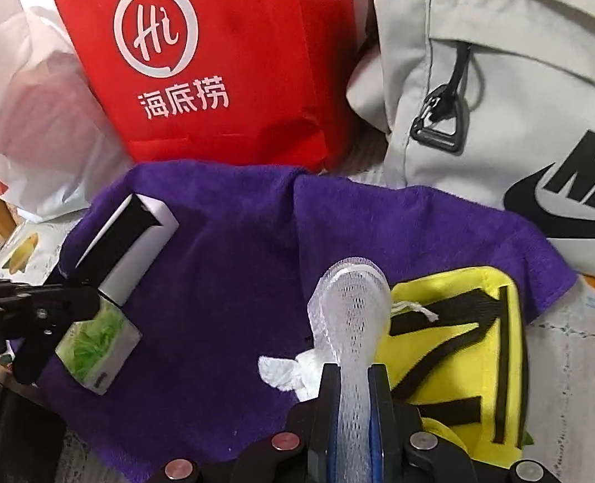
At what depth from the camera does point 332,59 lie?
0.745 feet

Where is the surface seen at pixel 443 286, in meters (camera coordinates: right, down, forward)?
(0.068, 0.021, 0.150)

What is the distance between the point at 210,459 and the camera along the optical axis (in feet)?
0.494

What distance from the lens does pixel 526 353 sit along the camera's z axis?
112 millimetres

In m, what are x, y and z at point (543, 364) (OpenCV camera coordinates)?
(0.135, 0.066, 0.144)

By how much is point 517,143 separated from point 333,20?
6.18 inches

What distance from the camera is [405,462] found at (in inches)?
2.43

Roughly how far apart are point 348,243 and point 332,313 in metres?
0.082

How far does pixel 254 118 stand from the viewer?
0.809 ft

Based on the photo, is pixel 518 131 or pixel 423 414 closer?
pixel 423 414

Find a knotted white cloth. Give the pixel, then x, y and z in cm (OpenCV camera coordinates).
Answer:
[290, 370], at (-0.4, 5.7, 14.4)

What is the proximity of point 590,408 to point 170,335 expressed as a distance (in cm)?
26.0

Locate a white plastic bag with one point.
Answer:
(28, 131)

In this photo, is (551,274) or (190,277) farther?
(190,277)

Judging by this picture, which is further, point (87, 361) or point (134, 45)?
point (134, 45)

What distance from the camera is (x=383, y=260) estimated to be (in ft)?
0.615

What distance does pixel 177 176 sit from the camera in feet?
0.909

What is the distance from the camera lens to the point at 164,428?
16.6cm

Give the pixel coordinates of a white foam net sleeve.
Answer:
(352, 309)

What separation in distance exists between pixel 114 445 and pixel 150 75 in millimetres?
265
